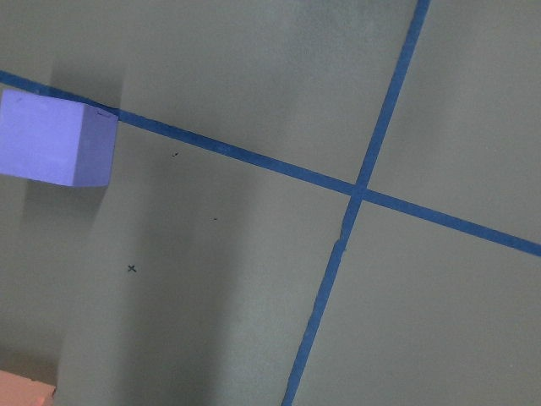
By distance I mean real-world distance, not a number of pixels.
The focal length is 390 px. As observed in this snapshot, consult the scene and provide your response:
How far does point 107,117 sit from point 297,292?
0.698ft

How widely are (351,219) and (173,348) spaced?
7.57 inches

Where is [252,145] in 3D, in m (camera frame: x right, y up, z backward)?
(-0.016, 0.047, -0.332)

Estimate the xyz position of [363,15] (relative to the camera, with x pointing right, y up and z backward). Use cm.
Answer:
(7.7, 15.5, -32.4)

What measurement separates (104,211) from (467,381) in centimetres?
35.1

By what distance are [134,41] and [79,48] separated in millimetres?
48

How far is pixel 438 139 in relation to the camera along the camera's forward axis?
0.331m

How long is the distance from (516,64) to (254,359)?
1.101 ft

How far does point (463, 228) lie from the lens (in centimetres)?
33.5

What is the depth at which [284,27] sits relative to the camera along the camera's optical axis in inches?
12.82

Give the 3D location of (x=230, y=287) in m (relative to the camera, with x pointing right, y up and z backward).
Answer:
(-0.036, -0.074, -0.340)

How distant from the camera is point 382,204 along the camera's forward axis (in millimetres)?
334

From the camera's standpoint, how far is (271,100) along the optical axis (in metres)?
0.329

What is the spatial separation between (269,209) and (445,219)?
0.495 feet

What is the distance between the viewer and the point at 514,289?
1.110 feet

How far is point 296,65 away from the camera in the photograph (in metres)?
0.327

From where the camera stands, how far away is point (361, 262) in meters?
0.338

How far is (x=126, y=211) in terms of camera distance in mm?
337
